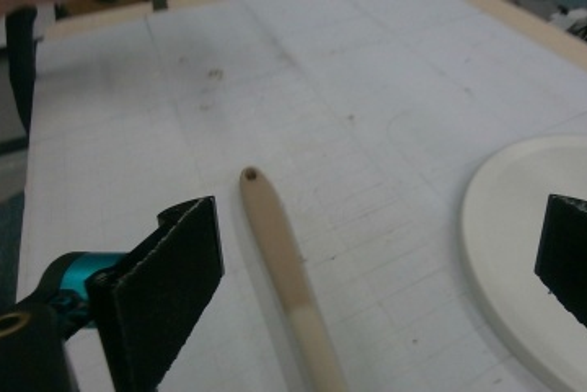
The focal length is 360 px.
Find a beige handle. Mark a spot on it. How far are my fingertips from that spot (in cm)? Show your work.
Where the fingertips would meet: pixel (368, 216), depth: about 11.2 cm
Beige handle: pixel (264, 211), depth: about 23.3 cm
Ahead = object depth - fingertip depth = 23.3 - 11.2 = 12.1 cm
Right of the fingertips: about -5.8 cm
Down from the fingertips: about 0.4 cm
Distance = sqrt(ahead^2 + right^2 + down^2) = sqrt(12.1^2 + (-5.8)^2 + 0.4^2) = 13.4 cm
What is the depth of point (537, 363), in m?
0.18
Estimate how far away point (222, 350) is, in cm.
19.2
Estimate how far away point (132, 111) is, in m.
0.33
